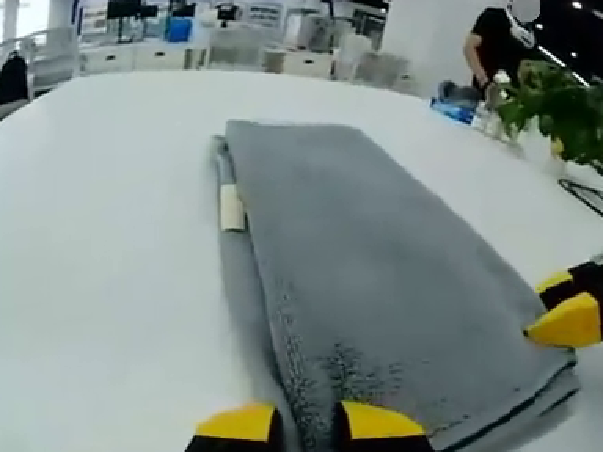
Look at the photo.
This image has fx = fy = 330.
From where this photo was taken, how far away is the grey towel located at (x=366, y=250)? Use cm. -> Close to 19.4cm.
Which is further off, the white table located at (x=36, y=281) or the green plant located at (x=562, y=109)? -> That's the green plant.
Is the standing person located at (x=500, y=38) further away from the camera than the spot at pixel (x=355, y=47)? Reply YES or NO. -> NO
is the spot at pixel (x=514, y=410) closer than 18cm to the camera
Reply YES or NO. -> YES
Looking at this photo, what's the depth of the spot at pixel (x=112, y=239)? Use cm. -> Its depth is about 19.6cm.
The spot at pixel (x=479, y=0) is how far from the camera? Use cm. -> 233.8cm, roughly.
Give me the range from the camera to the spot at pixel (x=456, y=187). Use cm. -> The camera is 38.1cm from the spot at pixel (x=456, y=187).
